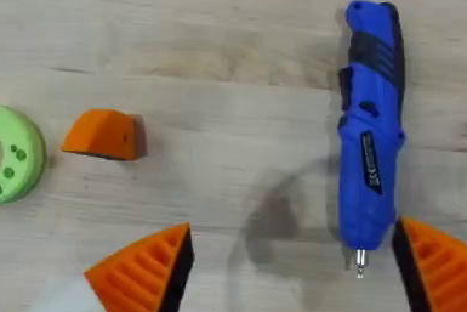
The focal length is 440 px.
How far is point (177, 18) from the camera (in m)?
0.401
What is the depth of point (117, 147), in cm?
36.5
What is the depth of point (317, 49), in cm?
39.6
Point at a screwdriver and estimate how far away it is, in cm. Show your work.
Pixel: (370, 131)
Endpoints: (340, 139), (405, 138)
Size in the image = √((405 - 340)² + (139 - 138)²) = 65 px
True size ≈ 5.6 cm
Depth = focal length × true size / size in the image = 440 × 5.6 / 65 = 37.9 cm
